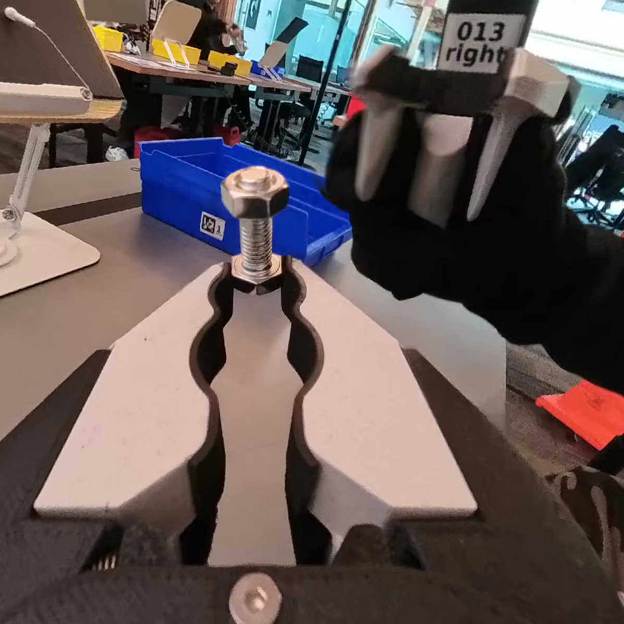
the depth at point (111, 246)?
The distance from the camera to point (111, 246) comes out to 50.8 cm.

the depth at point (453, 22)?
The distance from the camera to point (453, 22) comes out to 25.1 cm.

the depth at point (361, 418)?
The distance from the camera to point (361, 418) comes out to 7.9 cm.

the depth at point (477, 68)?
The distance from the camera to point (477, 68) comes out to 26.0 cm.

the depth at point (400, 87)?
The distance from the camera to point (400, 87) comes out to 16.8 cm.

